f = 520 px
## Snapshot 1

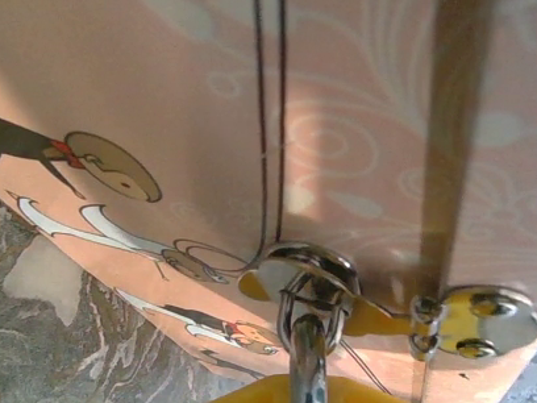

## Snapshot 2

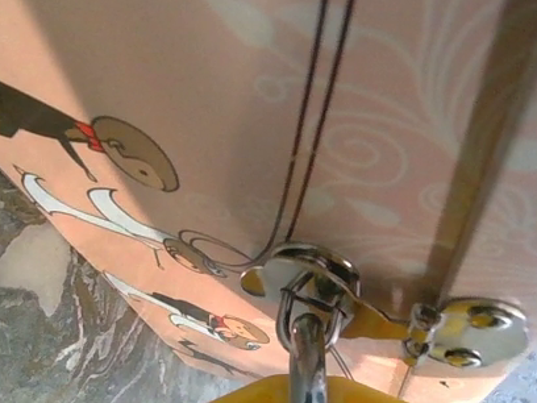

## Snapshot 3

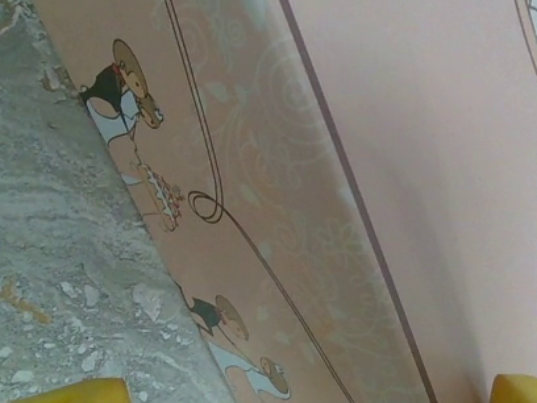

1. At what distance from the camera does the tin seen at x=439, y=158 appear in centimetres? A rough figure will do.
9 cm.
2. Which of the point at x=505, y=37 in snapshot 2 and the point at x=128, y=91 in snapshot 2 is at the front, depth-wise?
The point at x=505, y=37 in snapshot 2.
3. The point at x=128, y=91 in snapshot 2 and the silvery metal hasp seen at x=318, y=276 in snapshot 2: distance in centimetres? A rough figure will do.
4 cm.
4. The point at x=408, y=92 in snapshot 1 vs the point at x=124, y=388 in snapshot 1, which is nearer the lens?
The point at x=408, y=92 in snapshot 1.
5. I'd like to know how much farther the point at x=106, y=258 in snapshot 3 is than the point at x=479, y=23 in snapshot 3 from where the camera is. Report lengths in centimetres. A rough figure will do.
5 cm.
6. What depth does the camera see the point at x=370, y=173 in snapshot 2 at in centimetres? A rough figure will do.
6 cm.
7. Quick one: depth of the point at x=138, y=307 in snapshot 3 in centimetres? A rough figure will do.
14 cm.
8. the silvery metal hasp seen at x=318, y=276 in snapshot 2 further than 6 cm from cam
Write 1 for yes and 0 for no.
1
